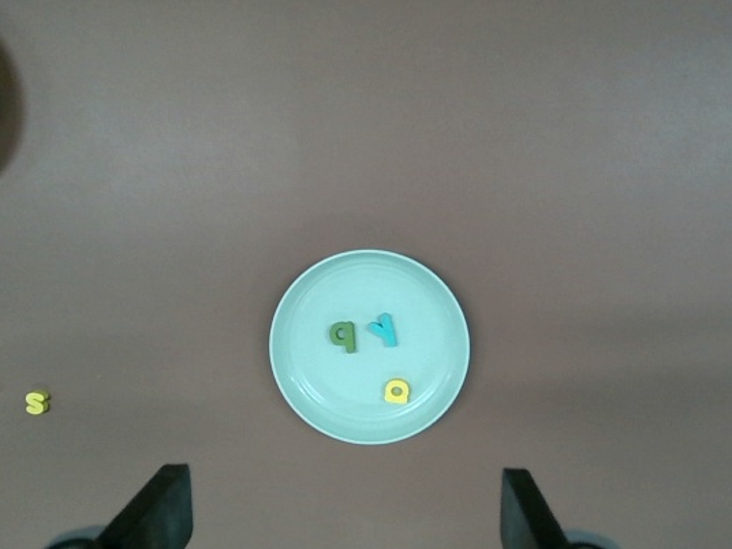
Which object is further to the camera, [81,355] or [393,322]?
[81,355]

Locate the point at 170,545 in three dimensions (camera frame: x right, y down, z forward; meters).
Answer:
(-0.050, 0.070, 0.135)

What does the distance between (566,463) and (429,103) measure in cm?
39.9

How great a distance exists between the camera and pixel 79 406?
0.581 meters

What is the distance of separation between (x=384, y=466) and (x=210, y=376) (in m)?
0.209

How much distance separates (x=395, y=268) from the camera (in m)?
0.526

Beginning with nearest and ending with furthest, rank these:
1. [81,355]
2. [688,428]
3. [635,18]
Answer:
[635,18], [688,428], [81,355]

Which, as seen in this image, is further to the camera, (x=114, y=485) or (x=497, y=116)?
(x=114, y=485)

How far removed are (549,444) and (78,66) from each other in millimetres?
617

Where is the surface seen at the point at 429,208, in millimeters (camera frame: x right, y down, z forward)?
(63, -66, 527)

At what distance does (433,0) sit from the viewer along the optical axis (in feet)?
1.654

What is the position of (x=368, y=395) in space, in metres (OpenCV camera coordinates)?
(0.002, 0.127, 0.551)

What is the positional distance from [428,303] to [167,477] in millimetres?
410

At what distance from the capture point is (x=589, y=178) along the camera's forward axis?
1.681ft

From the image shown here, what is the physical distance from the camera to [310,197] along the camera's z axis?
0.535 meters

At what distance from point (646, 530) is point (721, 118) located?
0.434 meters

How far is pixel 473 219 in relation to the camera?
52.5 centimetres

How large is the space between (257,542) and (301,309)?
0.902 feet

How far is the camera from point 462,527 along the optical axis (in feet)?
1.856

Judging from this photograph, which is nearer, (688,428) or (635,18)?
(635,18)

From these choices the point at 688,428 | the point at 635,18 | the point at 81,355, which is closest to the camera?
the point at 635,18

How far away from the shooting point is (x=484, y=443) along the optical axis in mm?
552

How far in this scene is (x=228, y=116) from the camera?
0.531 m
